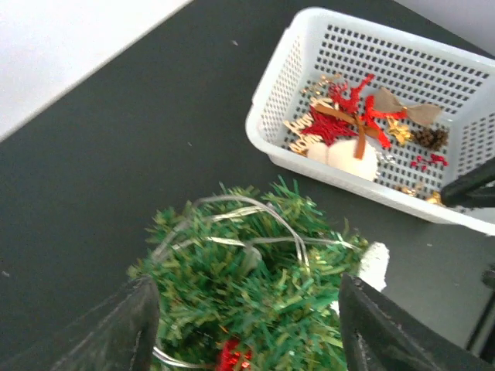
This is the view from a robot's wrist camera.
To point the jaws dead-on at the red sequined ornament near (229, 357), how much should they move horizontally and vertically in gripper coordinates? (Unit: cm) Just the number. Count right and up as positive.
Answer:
[-1.1, -7.0]
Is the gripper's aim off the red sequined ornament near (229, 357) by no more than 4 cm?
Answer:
nope
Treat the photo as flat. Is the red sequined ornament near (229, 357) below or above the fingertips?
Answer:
below
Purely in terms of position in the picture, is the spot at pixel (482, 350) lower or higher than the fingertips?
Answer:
lower
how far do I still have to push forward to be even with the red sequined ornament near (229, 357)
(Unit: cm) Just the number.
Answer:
2.7
